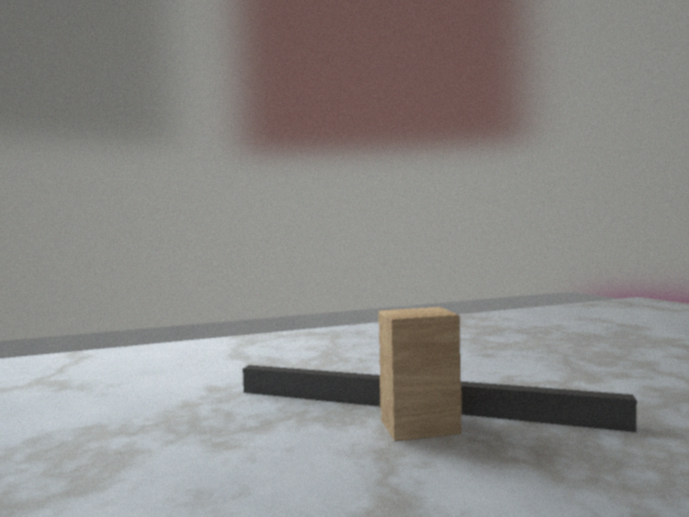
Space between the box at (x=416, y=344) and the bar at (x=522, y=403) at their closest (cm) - 0.4 cm
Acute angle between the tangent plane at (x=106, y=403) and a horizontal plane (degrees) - 0°
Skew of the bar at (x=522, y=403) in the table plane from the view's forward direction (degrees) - 71°
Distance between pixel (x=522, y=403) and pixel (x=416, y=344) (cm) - 9.0 cm
